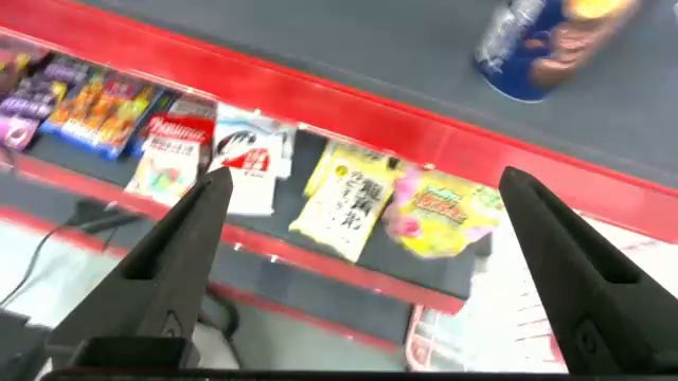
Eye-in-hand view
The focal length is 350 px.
Question: I'd like to know the width of the yellow snack bag @ (350, 197).
Answer: approximately 12.2 centimeters

Question: length the yellow snack bag @ (350, 197) please
Answer: approximately 17.5 centimeters

Question: Work out whether the can or the yellow snack bag @ (350, 197) is the more distant one.
Answer: the yellow snack bag

